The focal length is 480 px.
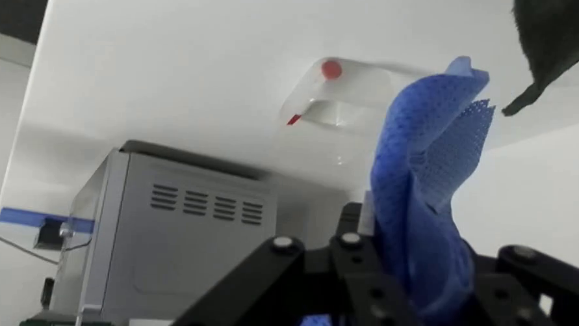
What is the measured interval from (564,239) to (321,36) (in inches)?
16.24

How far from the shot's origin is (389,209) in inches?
5.34

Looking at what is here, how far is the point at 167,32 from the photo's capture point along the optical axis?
443 mm

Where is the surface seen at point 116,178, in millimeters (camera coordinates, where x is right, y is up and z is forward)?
(-257, -23, 716)

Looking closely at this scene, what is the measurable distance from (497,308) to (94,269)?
2.166 feet

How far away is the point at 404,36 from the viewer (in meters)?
0.435

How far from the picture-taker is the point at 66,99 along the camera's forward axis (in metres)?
0.592

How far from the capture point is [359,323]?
8.7 centimetres

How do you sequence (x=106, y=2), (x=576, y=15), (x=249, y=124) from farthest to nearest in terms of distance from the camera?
(x=249, y=124) > (x=106, y=2) > (x=576, y=15)

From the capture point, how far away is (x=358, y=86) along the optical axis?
521 mm

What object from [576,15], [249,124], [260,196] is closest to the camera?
[576,15]

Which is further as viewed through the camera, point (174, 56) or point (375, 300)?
point (174, 56)

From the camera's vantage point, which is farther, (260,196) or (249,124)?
(260,196)

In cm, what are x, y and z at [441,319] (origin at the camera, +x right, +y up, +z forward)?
(3.4, -3.5, 10.5)

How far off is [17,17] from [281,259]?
89.23 inches

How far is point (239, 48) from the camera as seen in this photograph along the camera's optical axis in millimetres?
464

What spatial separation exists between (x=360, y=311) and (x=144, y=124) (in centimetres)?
60.7

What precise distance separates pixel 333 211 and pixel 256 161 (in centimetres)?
31.0

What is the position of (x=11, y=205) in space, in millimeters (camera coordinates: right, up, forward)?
(-677, -103, 1180)

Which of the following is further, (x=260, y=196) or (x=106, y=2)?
(x=260, y=196)

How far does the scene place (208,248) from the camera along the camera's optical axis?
0.773m

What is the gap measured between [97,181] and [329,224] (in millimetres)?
482

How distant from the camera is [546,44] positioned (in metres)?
0.282
